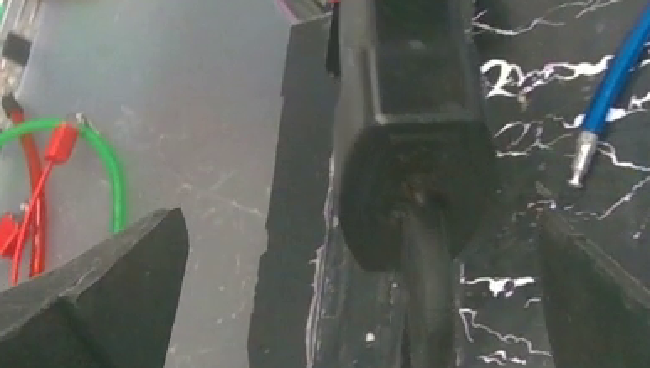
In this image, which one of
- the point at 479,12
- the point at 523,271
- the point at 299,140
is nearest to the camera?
the point at 523,271

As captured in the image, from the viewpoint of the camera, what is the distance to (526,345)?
1.300ft

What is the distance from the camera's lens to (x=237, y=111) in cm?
59.1

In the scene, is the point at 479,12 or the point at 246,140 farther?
the point at 246,140

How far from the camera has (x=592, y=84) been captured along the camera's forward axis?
421mm

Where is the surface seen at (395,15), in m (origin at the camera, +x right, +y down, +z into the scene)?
(0.013, -0.030, 0.129)

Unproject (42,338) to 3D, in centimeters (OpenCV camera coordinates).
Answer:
(-3.3, 1.8, 8.9)

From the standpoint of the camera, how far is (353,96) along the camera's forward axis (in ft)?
0.415

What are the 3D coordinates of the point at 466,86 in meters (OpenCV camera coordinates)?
(0.024, -0.016, 0.121)

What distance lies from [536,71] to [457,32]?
33.8 cm

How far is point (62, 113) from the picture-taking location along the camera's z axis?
2.428 ft

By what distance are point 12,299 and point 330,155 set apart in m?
0.423

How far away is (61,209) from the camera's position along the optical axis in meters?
0.684

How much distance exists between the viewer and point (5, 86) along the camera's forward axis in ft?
2.664

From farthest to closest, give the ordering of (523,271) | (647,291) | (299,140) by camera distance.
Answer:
(299,140) > (523,271) > (647,291)

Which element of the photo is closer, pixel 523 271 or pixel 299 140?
pixel 523 271

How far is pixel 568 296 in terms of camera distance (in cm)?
12.5

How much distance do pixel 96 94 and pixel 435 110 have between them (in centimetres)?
65.0

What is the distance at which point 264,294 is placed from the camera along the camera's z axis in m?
0.512

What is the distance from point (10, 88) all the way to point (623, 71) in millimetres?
658

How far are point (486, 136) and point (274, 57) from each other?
1.579 ft

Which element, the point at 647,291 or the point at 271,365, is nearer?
the point at 647,291

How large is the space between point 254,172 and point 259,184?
0.041ft
